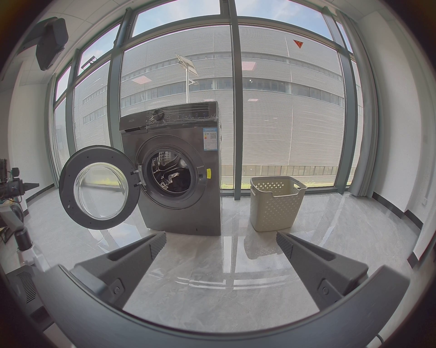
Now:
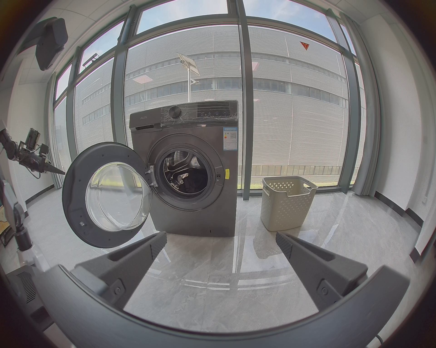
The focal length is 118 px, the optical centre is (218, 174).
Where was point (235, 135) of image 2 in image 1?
[215, 135]
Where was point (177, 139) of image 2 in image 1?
[161, 141]
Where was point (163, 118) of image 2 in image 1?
[148, 121]
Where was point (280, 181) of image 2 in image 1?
[269, 181]
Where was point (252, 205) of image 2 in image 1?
[242, 205]
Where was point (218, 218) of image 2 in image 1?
[203, 217]
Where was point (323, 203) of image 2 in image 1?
[317, 204]
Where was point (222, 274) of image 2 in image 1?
[204, 272]
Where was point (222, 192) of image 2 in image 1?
[205, 191]
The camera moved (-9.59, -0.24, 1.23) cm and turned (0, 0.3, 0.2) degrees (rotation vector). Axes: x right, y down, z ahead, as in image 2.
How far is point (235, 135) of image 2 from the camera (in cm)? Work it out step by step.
Match in image 1: (215, 135)
Lens distortion: small
Without the rotation = (215, 135) rotated by (0, -0.3, -0.2) degrees = (214, 135)
Parallax in x = 214 - 235 = -21 px
Pixels from centre = 214 - 218 = -4 px
Depth = (focal length * move right - pixels from centre * move ahead) / parallax = (118 * (-9.59) - (-4) * 1.23) / (-21) = (-1131.62 - (-4.92)) / (-21) = -1126.7 / (-21) = 53.7 cm
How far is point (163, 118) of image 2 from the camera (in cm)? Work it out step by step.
Match in image 1: (148, 121)
Lens distortion: too large to triangulate
Depth by eye ≈ 50.6 cm
